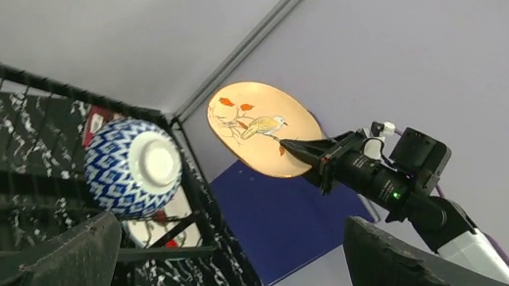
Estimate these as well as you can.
- The blue-and-white bowl less wide than 4 centimeters? True or false?
- false
- Which object has the greater depth, the cream plate at column 252, row 116 or the blue-and-white bowl?
- the cream plate
